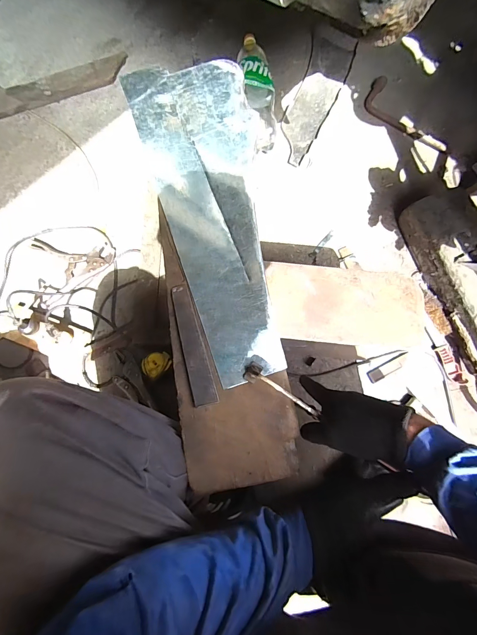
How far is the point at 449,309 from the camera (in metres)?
0.70

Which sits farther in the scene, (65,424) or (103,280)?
(103,280)

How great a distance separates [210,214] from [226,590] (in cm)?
45.6

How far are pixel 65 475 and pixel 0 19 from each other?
1.38m

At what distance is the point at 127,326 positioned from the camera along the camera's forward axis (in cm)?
72.6

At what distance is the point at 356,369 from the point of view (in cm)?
71.6

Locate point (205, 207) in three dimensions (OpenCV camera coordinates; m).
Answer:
(-0.052, -0.173, 0.480)

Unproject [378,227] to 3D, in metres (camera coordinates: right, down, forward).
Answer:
(0.363, -0.234, 0.789)

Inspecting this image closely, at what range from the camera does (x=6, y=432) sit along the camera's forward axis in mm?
250

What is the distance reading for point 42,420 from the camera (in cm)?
26.8

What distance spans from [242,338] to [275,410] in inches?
4.29

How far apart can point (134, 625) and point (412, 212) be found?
836 mm

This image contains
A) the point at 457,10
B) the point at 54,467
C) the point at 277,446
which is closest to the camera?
the point at 54,467

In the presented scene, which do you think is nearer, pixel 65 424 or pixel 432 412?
pixel 65 424

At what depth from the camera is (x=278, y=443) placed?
415 millimetres

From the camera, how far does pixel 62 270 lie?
29.87 inches

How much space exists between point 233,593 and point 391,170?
0.94 metres

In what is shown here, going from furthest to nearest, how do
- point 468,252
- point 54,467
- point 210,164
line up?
point 468,252, point 210,164, point 54,467

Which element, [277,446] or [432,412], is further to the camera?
[432,412]

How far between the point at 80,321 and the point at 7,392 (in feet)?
1.65

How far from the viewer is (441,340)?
72.4cm

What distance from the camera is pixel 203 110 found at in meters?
0.51

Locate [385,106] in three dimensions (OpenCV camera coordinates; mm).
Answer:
(407, -585, 845)
